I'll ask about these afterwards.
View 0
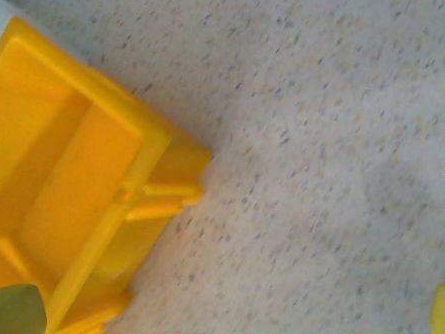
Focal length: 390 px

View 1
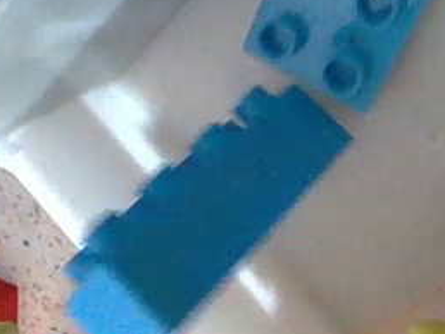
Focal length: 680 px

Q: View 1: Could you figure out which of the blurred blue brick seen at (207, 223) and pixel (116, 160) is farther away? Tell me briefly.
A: Pixel (116, 160), it's more distant.
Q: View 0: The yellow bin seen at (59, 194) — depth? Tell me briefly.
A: 28.6 cm or so.
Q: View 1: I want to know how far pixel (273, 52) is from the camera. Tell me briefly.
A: Roughly 15.4 cm from the viewpoint.
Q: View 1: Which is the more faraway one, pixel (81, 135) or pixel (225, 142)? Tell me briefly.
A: Probably pixel (81, 135).
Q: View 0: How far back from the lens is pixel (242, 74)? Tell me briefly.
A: Looks like 24.0 cm.
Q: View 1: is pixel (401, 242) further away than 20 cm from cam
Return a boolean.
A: False
